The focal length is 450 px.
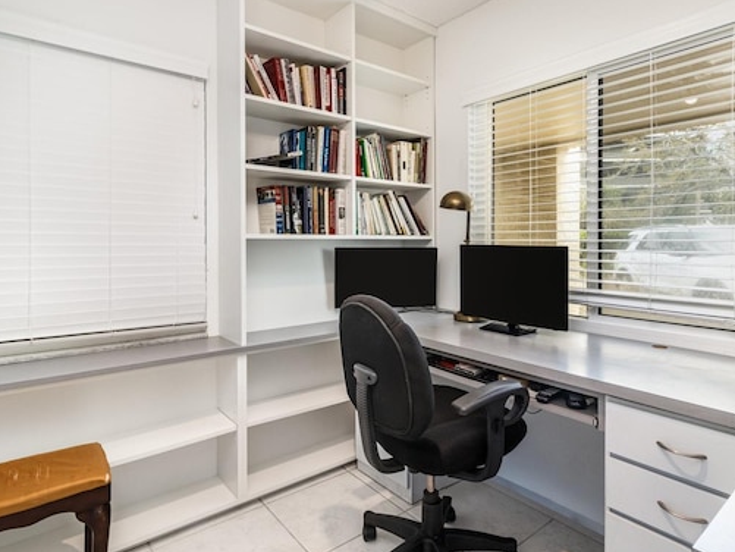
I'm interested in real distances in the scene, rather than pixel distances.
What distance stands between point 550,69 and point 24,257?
2.51 metres

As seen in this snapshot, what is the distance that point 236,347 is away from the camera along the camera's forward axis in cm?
213

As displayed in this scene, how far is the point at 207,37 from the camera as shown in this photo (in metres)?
2.26

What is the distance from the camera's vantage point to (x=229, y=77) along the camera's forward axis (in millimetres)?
2156

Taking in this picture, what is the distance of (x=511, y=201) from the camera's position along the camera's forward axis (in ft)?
8.11

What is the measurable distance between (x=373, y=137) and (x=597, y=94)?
1.22 meters

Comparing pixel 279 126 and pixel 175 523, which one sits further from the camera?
pixel 279 126

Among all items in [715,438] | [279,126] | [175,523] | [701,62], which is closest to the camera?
[715,438]

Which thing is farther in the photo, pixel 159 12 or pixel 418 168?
pixel 418 168

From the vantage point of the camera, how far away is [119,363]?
6.11 feet

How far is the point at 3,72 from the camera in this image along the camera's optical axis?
5.91 ft

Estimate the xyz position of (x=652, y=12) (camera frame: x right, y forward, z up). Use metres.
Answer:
(1.21, 1.79, 1.12)

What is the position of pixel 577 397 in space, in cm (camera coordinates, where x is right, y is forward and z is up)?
(76, 158, -43)

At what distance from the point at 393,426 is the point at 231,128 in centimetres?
156

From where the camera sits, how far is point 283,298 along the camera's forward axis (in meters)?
2.55

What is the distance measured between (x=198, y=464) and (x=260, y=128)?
5.82 feet

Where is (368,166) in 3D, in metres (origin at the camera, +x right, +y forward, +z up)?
(0.01, 2.58, 0.64)

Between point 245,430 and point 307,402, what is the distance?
1.16 ft

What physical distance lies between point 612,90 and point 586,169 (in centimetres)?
38

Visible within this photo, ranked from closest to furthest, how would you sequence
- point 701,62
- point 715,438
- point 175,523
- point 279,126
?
point 715,438 → point 701,62 → point 175,523 → point 279,126

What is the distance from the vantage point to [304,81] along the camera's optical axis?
2.34m

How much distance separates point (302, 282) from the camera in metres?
2.63

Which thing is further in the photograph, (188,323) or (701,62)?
(188,323)
